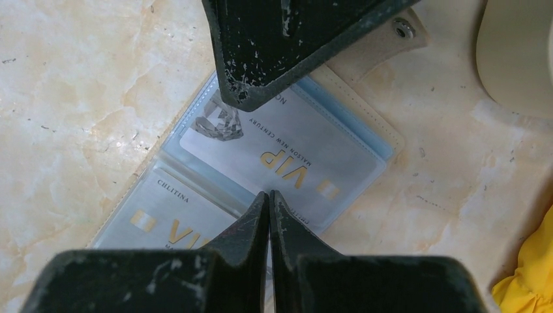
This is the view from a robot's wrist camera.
Q: Of the two, the surface at [462, 165] and the surface at [7, 188], which one is farther back?
A: The surface at [462, 165].
Q: distance camera the surface at [420, 91]
Say it as you would aloud.
A: Fifteen centimetres.
Q: Estimate the distance between the camera and the surface at [295, 180]. Say it as you would aloud.
A: Fifteen centimetres.
Q: What's the depth of the surface at [321, 36] in this frame? Say it as you would aloud.
A: Seven centimetres.
Q: Estimate the distance between the camera and the surface at [37, 169]. Say it as you would aloud.
A: Fourteen centimetres.
Q: How far does the camera sit from the surface at [452, 22]? Say it as you would aloud.
A: Fourteen centimetres.
Q: Please give distance of the surface at [295, 180] from the surface at [462, 165]. Say it as you would aloud.
A: Ten centimetres.
